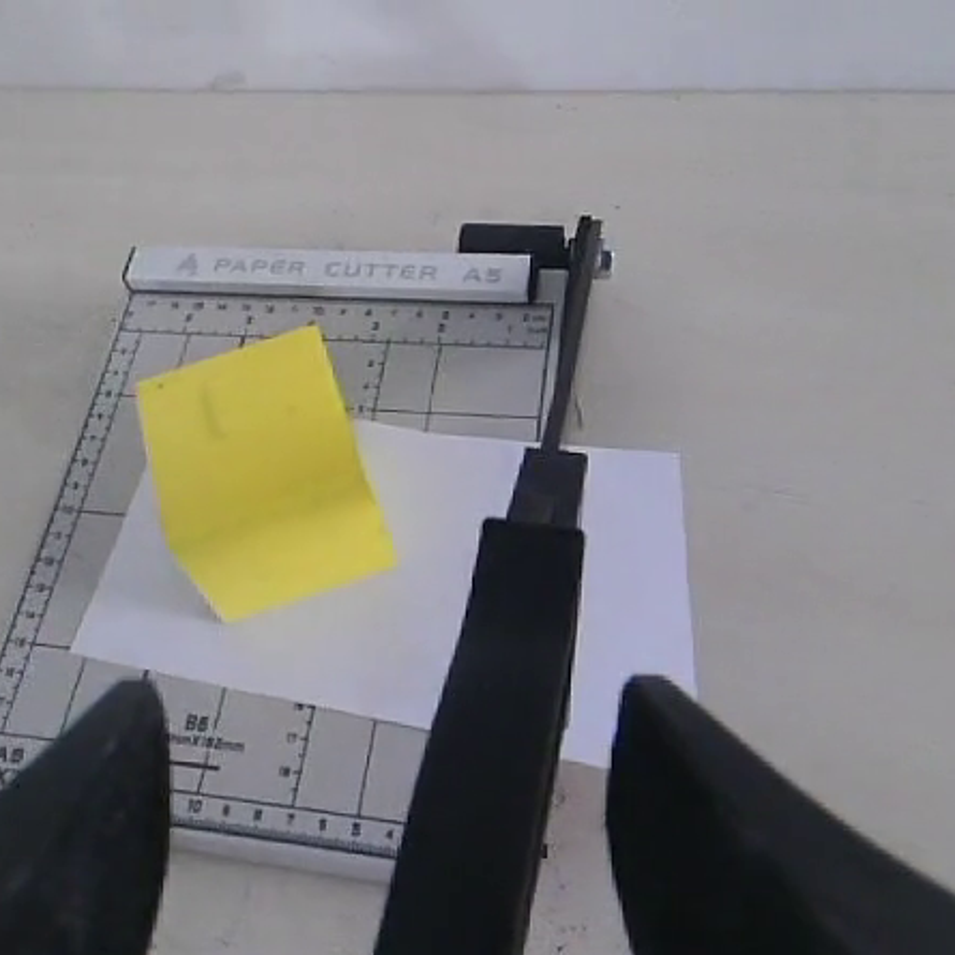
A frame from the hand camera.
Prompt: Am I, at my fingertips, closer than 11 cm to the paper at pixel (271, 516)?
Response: Nope

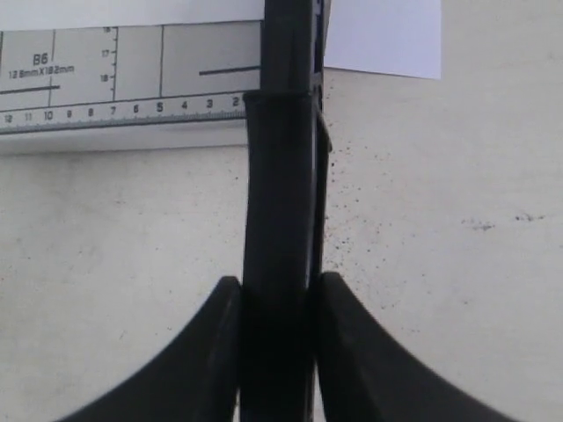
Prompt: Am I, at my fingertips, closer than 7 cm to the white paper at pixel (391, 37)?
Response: Nope

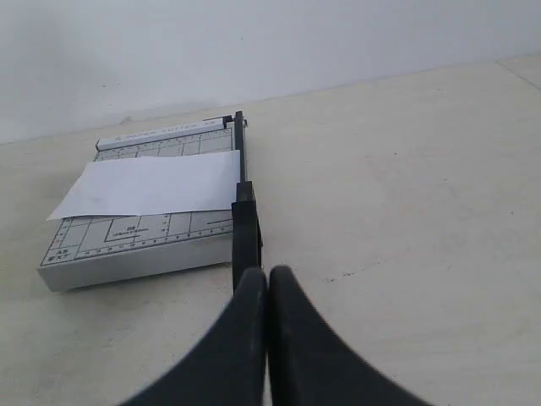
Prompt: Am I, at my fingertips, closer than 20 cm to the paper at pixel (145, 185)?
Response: Nope

